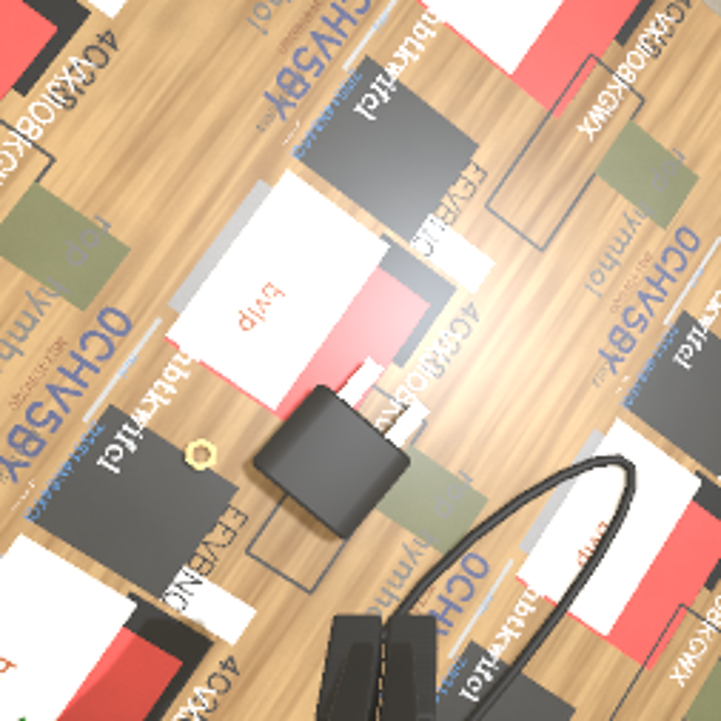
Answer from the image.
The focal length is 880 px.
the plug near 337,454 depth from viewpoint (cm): 30
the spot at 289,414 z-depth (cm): 32
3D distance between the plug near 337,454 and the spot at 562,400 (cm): 9
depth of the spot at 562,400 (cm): 33
